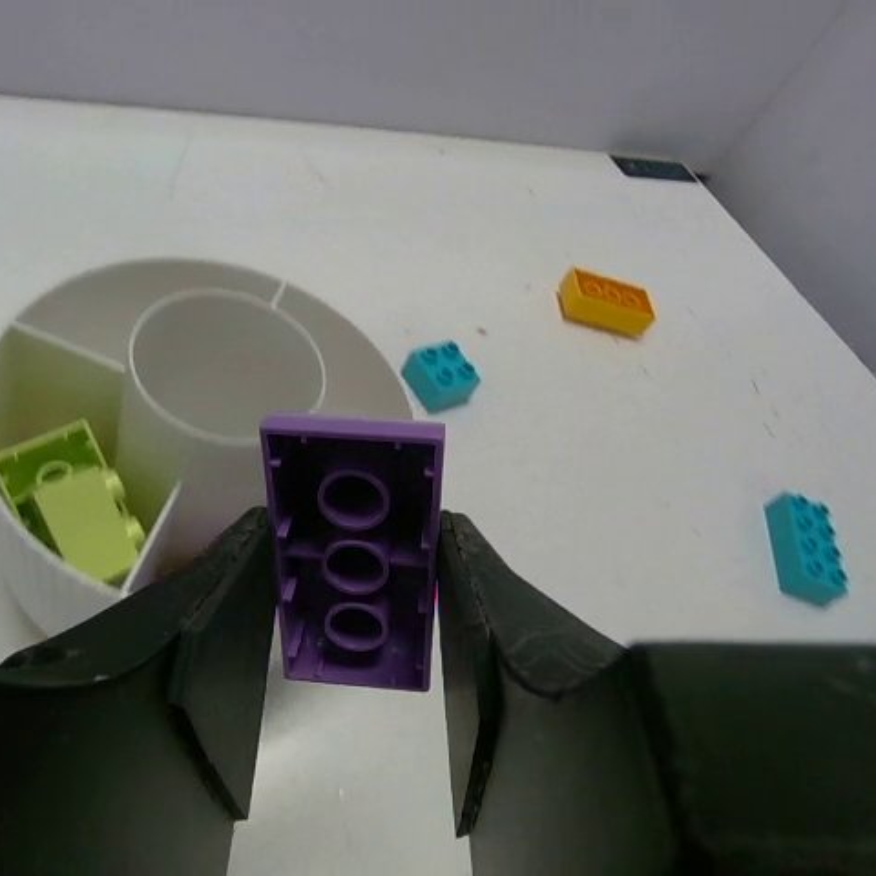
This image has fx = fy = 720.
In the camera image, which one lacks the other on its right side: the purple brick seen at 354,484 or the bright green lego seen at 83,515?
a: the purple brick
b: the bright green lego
a
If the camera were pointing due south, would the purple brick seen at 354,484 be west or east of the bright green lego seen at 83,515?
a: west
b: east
a
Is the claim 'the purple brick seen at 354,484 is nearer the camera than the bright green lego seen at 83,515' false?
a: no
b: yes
a
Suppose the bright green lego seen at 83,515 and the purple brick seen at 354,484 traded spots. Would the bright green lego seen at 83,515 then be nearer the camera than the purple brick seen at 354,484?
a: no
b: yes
b
